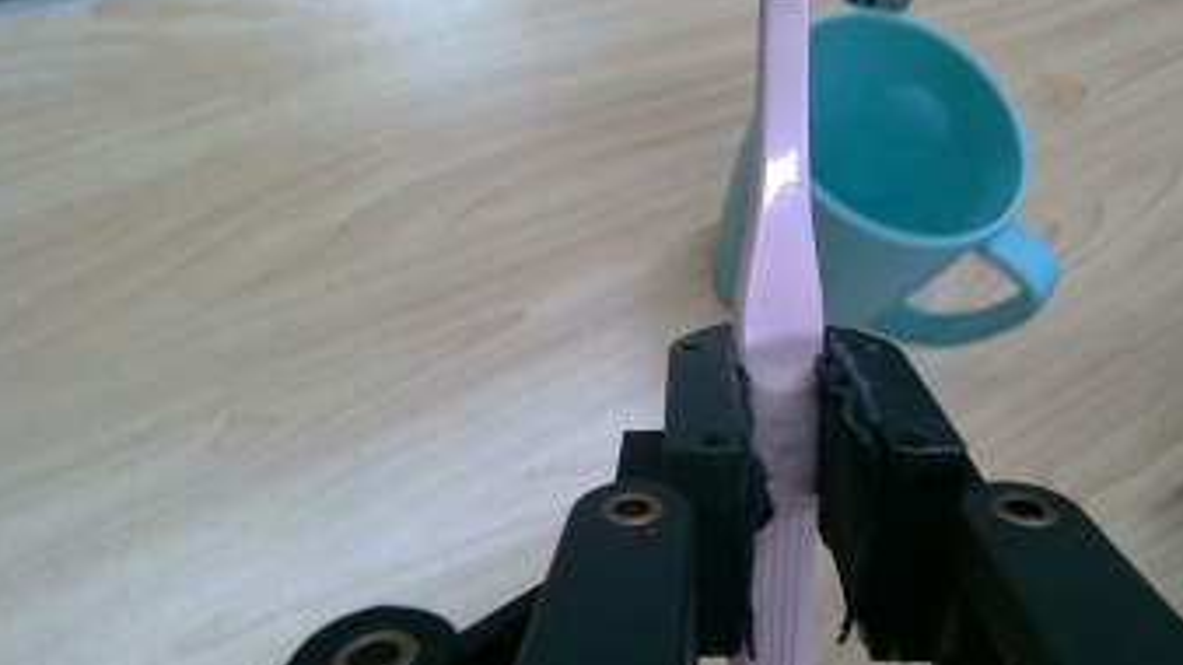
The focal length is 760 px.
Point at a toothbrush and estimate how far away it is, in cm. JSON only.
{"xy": [778, 288], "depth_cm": 10.3}
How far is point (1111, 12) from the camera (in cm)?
44.4
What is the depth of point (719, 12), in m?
0.369
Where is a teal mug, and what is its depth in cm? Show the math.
Position in the image: (918, 159)
Edge pixels: (905, 18), (949, 341)
Apparent size = √((949 - 905)² + (341 - 18)²) = 326 px
Real size ≈ 11.4 cm
Depth = focal length · real size / apparent size = 760 · 11.4 / 326 = 26.6 cm
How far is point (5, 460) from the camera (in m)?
0.231
